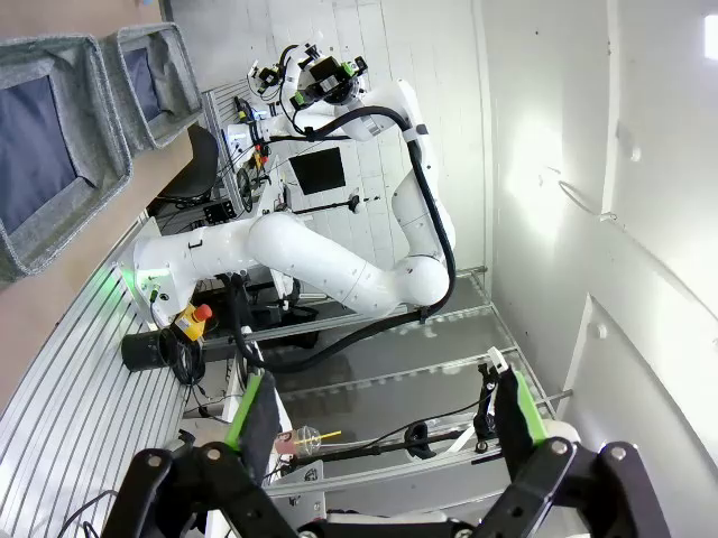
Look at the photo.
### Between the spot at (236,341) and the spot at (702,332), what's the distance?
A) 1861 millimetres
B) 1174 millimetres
A

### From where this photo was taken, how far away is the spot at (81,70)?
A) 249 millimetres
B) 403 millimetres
B

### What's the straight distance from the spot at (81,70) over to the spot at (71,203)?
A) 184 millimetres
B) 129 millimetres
A

